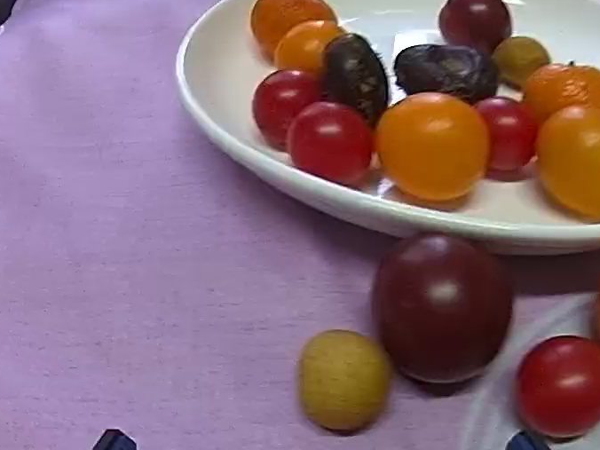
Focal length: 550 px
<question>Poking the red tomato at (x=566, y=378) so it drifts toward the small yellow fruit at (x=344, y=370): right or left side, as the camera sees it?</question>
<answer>Right</answer>
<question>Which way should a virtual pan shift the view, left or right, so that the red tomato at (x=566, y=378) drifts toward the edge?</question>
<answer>Left</answer>
